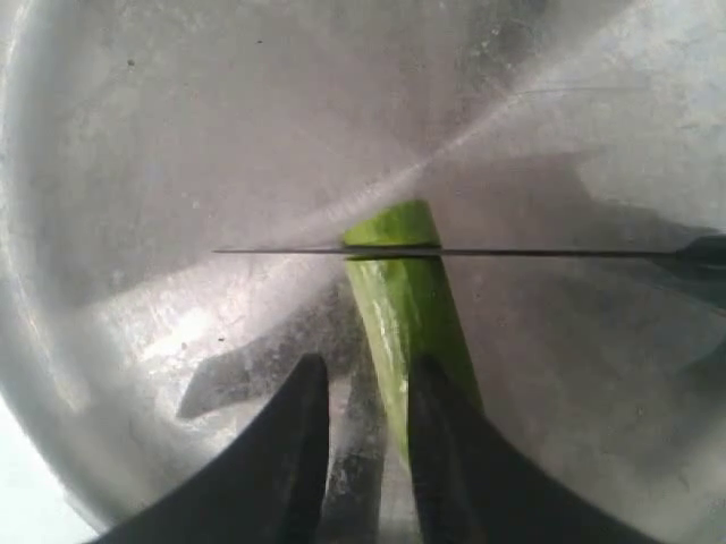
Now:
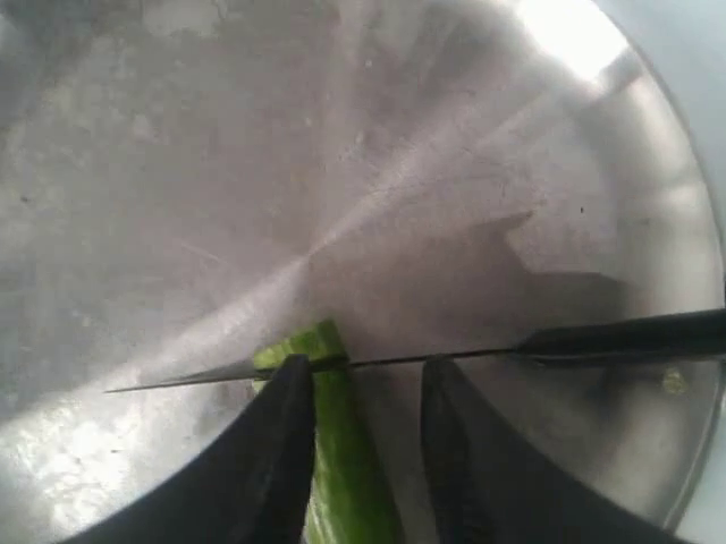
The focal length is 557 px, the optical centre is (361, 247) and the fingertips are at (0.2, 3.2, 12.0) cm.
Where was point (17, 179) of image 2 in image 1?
[123, 39]
